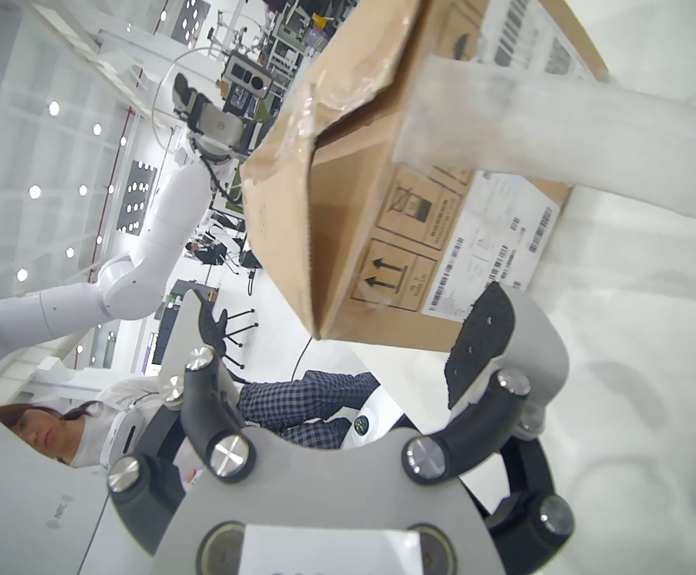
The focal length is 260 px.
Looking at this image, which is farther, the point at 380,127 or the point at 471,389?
the point at 380,127

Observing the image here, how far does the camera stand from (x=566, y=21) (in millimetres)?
127

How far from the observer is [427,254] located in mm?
144

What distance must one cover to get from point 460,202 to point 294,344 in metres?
2.07

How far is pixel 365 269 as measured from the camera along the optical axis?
132mm

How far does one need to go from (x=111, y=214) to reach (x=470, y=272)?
747.2cm

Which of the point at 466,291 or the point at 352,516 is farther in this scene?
the point at 466,291

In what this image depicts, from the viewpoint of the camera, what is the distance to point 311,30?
346.1cm

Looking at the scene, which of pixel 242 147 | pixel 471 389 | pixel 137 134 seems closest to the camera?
pixel 471 389

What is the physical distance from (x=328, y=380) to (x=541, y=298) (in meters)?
0.76

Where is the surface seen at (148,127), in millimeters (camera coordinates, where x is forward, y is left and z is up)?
(5426, 4185, 3267)

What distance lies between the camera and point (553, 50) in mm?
131

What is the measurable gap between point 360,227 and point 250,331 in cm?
341.7

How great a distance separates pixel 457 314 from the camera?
6.59 inches

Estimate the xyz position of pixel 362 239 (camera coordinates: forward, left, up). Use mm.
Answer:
(127, -11, 18)

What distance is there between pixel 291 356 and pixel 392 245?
6.782 feet

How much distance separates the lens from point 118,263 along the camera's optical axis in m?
0.48

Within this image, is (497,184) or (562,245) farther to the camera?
(562,245)

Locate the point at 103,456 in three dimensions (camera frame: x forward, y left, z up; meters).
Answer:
(0.685, 0.680, -0.517)

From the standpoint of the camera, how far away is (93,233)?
5383 mm

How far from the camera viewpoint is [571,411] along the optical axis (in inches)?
6.10

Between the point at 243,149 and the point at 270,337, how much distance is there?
7.951 feet

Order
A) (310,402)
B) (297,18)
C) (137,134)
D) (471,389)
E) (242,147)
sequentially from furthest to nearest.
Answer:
(137,134) > (297,18) > (310,402) > (242,147) > (471,389)
